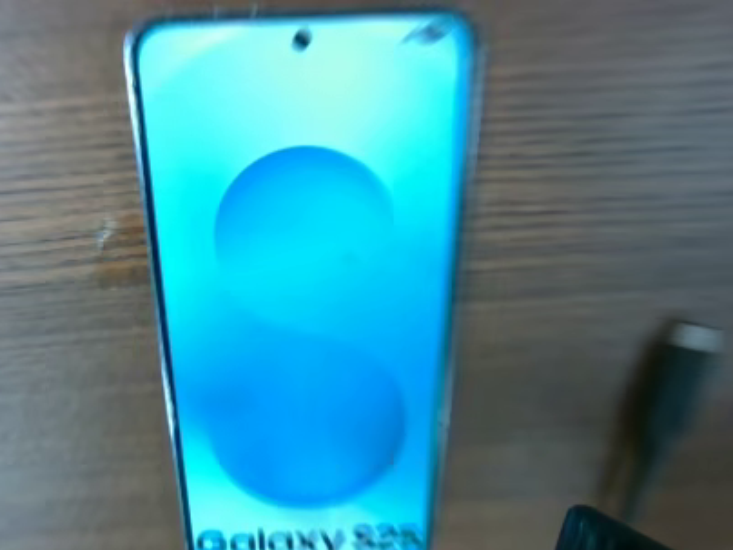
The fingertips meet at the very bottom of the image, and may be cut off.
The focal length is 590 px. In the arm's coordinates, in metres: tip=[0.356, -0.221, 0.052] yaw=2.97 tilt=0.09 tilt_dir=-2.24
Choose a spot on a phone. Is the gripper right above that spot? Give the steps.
Phone: pixel (307, 111)
Spot straight below the gripper: (268, 376)
Offset right in the picture ≈ 0.008 m
Offset up in the picture ≈ 0.063 m
Picture right, in the arm's axes = (cos(yaw), sin(yaw)) = (cos(2.97), sin(2.97)) = (-0.985, 0.171)
Picture up, in the arm's axes = (-sin(yaw), cos(yaw)) = (-0.171, -0.985)
Move = offset right × picture right + offset up × picture up = 0.008 × (-0.985, 0.171) + 0.063 × (-0.171, -0.985) = (-0.019, -0.061) m
Goal = tip + move = (0.356, -0.221) + (-0.019, -0.061) = (0.337, -0.282) m
Distance to move = √((-0.019)² + (-0.061)²) = 0.064 m
Lined up (within 0.02 m)? 0.064 ≥ 0.02, so no
